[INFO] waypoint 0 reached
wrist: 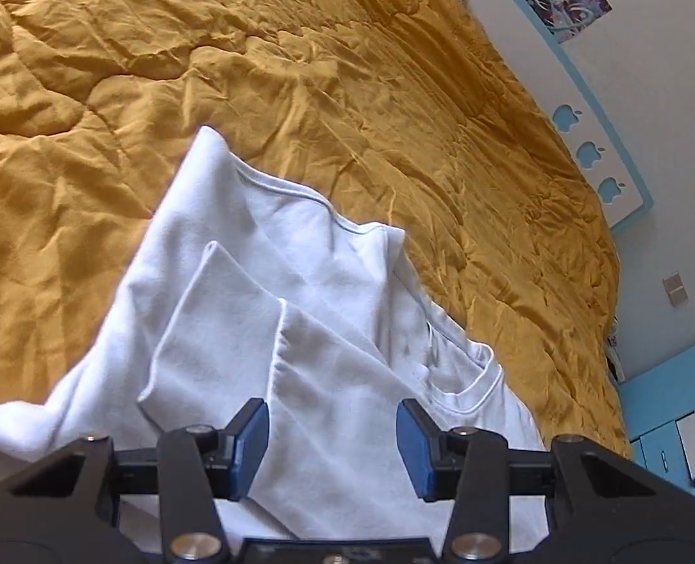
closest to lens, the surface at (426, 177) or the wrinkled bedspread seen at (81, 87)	the wrinkled bedspread seen at (81, 87)
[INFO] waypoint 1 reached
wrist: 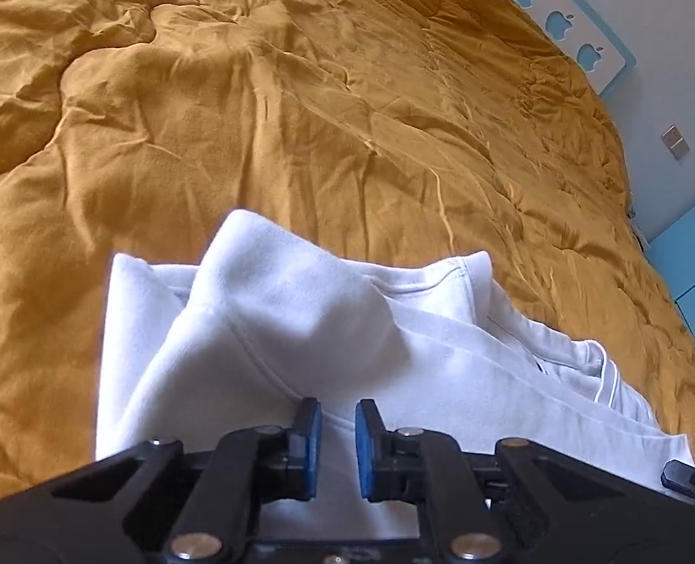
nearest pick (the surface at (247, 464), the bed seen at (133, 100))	the surface at (247, 464)
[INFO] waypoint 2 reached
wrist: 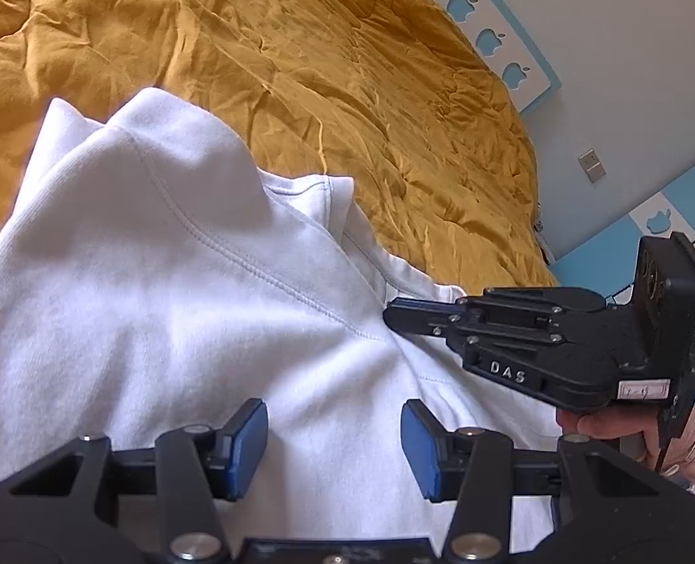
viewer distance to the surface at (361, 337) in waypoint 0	0.313 m
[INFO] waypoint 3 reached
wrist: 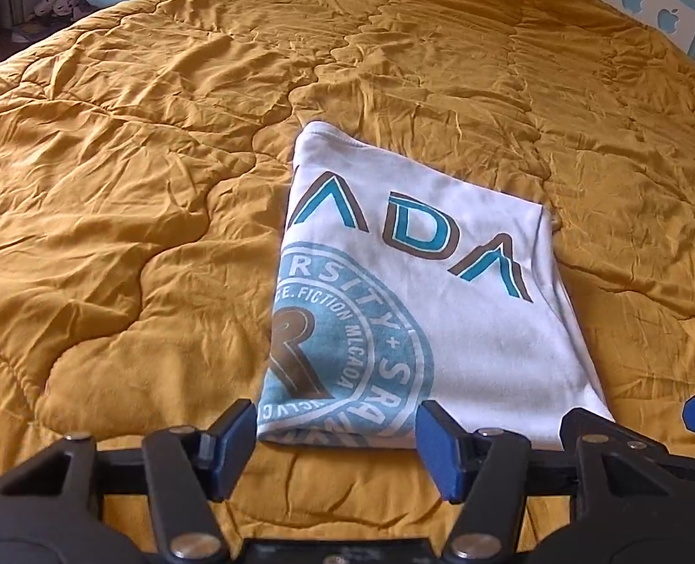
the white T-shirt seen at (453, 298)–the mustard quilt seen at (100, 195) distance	0.315 m
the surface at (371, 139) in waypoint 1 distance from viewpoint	0.299 m
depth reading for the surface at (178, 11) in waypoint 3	0.753 m
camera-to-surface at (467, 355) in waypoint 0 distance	0.452 m
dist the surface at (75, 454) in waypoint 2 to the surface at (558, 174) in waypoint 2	2.281 m
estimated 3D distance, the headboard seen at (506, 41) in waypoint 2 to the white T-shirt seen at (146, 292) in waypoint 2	1.849 m
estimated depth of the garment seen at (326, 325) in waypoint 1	0.151 m
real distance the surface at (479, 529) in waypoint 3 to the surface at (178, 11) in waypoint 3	0.941 m
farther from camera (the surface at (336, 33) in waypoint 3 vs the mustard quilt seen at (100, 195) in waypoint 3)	the surface at (336, 33) in waypoint 3
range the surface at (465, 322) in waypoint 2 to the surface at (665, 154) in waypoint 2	2.322 m
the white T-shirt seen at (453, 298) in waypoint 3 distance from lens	0.362 m
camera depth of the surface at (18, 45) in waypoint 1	0.154 m
